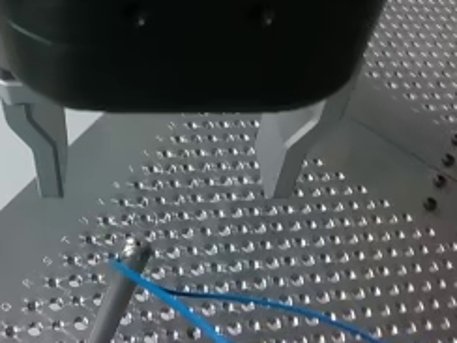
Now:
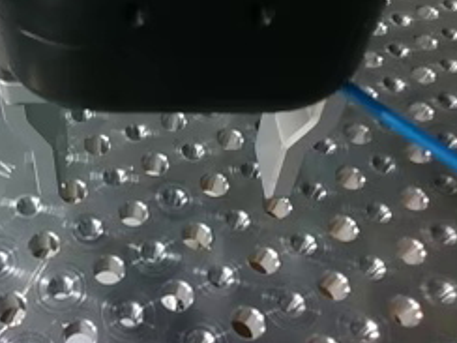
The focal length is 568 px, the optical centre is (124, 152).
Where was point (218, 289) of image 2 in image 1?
out of view
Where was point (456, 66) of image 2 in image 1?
out of view
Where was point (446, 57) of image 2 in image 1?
out of view
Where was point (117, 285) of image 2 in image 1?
out of view
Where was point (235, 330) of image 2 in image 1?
out of view
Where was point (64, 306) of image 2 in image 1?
out of view
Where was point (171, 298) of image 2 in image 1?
out of view
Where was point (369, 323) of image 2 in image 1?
out of view
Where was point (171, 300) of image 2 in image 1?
out of view
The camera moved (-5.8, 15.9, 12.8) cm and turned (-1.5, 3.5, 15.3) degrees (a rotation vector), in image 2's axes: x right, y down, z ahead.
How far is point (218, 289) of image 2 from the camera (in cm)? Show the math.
Same point in image 1: out of view, so can't triangulate
Estimated depth: about 15.9 cm
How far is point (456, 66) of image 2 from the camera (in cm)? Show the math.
Same point in image 1: out of view, so can't triangulate
Estimated depth: about 22.3 cm
